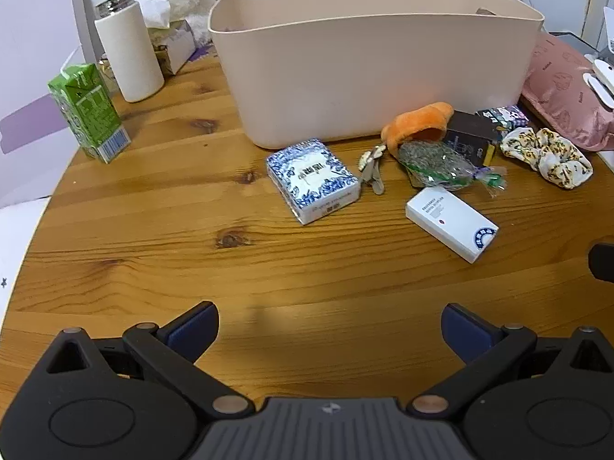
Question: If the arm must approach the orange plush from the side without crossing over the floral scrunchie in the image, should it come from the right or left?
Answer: left

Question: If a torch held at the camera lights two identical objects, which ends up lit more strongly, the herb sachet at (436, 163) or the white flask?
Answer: the herb sachet

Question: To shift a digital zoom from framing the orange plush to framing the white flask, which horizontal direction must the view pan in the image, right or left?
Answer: left

